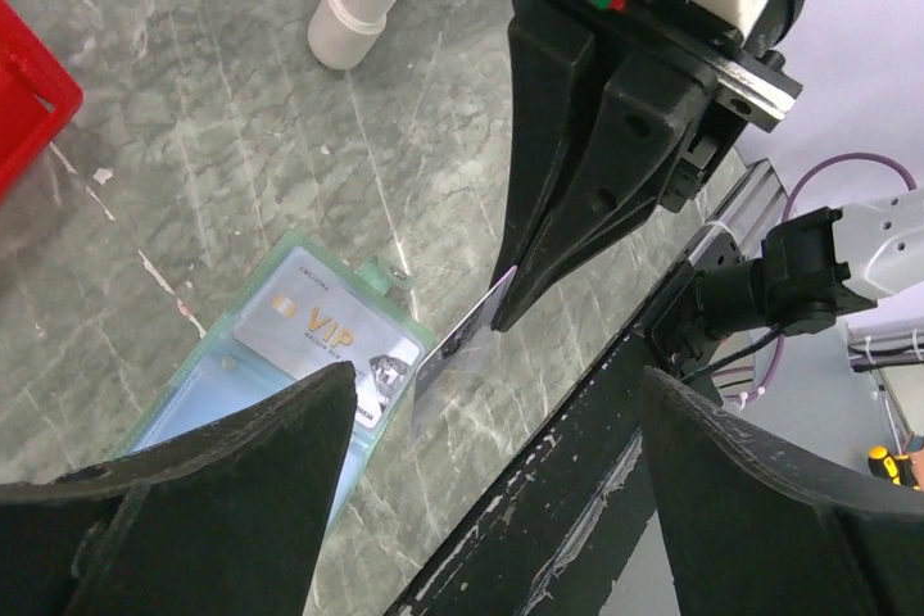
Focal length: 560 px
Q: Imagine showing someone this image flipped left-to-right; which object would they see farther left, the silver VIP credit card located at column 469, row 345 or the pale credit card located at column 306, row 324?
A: The silver VIP credit card
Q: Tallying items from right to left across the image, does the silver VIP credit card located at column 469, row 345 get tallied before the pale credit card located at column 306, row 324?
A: Yes
